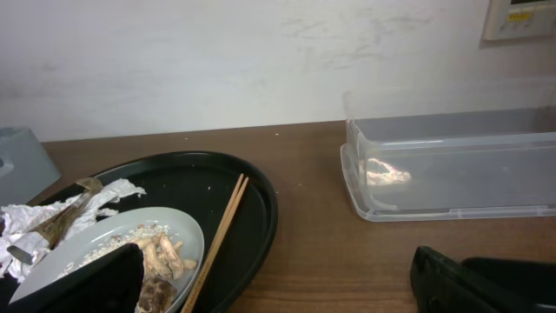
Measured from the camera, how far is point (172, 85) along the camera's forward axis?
1.977 feet

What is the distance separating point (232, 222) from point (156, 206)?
127 mm

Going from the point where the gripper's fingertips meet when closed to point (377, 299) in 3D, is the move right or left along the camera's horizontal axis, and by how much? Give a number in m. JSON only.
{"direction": "right", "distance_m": 0.093}

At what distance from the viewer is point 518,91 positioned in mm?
549

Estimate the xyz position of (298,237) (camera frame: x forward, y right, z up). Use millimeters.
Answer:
(331, 27, -97)

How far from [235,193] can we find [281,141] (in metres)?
0.187

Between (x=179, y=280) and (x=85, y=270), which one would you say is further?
(x=179, y=280)

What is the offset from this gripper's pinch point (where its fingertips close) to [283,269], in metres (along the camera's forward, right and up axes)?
(0.199, 0.009, -0.085)

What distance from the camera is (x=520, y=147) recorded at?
0.279 meters

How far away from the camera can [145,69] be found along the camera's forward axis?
0.590 meters

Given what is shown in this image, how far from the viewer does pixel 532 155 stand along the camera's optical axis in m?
0.285

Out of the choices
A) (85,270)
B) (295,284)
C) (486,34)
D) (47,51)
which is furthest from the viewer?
(47,51)

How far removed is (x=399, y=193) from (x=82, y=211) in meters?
0.408

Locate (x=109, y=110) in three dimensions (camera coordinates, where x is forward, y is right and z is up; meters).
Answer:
(0.645, -0.384, 0.103)

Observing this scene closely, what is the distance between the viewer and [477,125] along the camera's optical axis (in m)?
0.490

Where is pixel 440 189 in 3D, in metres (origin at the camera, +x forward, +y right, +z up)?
(0.322, 0.189, -0.040)

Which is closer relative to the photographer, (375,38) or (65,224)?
(65,224)

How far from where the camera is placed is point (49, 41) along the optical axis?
22.69 inches

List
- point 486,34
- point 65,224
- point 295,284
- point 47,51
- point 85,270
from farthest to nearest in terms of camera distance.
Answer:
point 47,51 > point 486,34 > point 65,224 > point 295,284 > point 85,270

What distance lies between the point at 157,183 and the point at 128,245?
400mm

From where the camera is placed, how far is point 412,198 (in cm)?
33.1

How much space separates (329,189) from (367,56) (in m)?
0.294

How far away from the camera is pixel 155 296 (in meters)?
0.250

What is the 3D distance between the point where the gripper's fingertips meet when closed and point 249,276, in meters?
0.187

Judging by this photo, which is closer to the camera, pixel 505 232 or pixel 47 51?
pixel 505 232

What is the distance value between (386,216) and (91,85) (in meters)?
0.649

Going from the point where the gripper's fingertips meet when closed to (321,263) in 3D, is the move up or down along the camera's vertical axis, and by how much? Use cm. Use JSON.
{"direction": "down", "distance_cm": 7.8}
